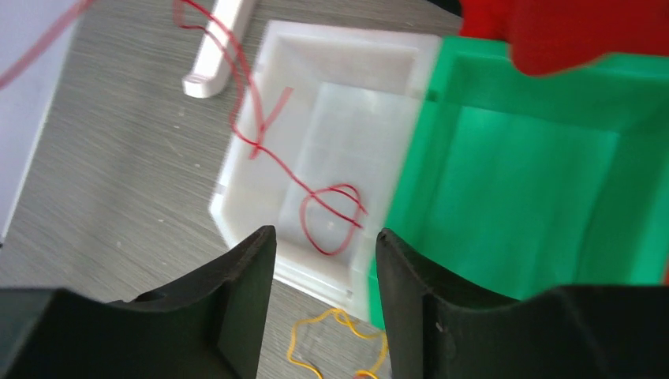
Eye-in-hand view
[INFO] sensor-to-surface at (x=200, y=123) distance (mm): 357
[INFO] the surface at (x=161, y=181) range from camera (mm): 369
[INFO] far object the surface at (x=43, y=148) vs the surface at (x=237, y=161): surface at (x=43, y=148)
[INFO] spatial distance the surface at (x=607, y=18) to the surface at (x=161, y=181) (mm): 380
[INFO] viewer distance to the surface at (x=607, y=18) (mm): 101
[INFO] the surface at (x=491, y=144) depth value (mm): 243
